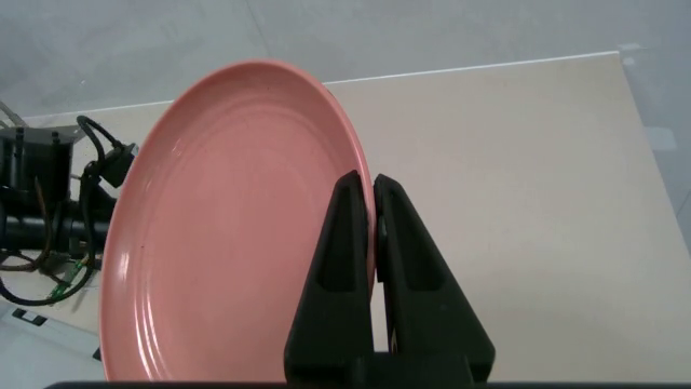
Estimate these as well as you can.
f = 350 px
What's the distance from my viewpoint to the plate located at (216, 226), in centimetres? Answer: 17.0 cm
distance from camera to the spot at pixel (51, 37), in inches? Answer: 35.0 in
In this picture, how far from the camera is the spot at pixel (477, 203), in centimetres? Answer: 40.5 cm
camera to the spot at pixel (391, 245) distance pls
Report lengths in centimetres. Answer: 9.0 cm
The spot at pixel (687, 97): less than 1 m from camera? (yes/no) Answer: yes
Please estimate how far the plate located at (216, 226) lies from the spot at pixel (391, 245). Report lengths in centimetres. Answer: 10.8 cm
